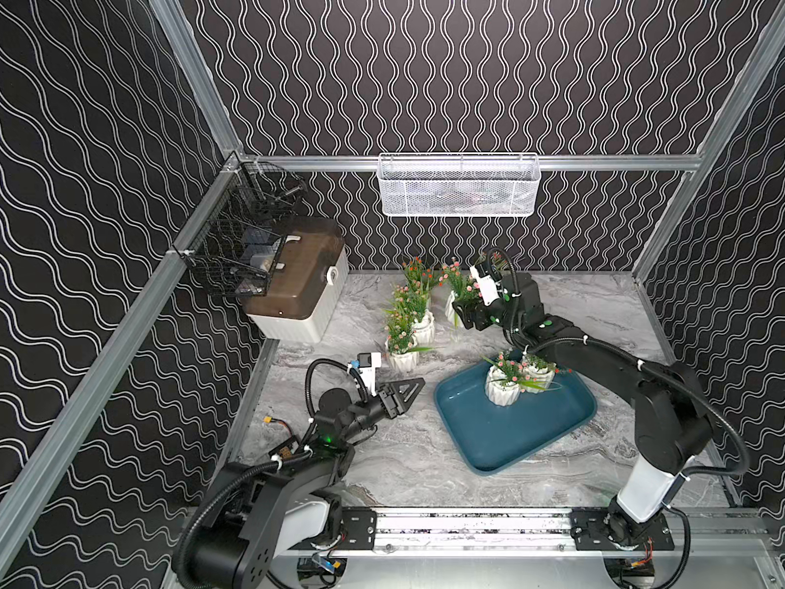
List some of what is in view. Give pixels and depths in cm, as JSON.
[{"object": "brown storage box lid", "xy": [305, 262], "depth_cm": 96.9}]
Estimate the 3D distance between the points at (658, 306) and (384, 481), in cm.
97.4
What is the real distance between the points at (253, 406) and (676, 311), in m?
1.204
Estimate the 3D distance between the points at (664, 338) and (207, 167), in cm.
132.5
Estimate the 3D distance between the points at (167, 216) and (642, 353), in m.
1.185
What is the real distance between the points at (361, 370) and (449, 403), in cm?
27.2
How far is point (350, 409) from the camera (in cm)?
67.1
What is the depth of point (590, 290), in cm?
117.7
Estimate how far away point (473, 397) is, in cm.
94.1
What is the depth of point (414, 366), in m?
0.996
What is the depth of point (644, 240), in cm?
116.1
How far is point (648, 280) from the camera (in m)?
1.233
